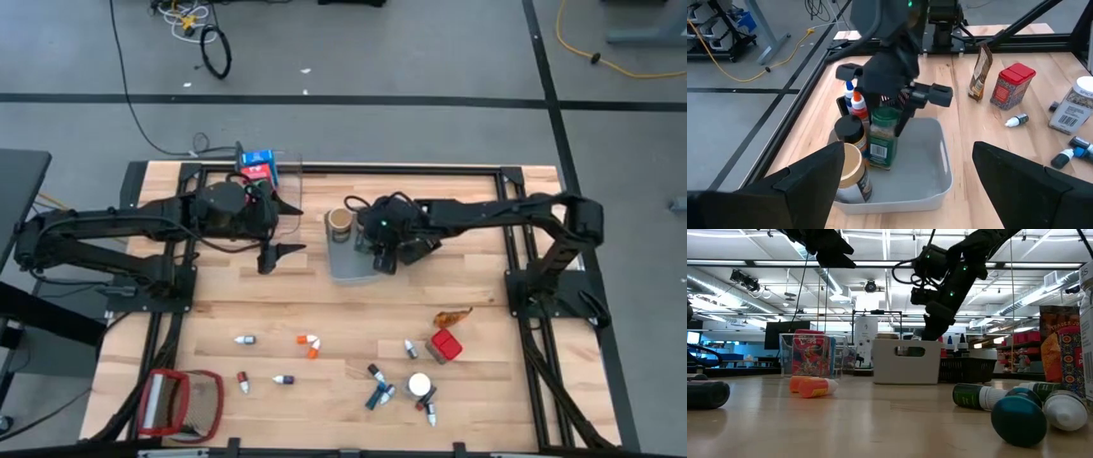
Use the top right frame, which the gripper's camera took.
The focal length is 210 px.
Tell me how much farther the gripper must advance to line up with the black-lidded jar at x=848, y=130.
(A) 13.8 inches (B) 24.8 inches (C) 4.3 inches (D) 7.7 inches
(D)
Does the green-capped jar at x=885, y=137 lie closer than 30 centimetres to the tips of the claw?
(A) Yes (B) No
(A)
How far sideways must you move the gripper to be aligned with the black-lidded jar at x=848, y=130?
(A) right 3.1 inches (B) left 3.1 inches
(B)
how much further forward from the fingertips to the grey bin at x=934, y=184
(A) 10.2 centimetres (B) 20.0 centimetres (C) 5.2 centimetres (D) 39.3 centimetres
(B)
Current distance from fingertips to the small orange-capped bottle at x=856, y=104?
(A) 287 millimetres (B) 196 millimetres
(A)
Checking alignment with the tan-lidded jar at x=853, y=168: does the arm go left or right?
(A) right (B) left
(B)
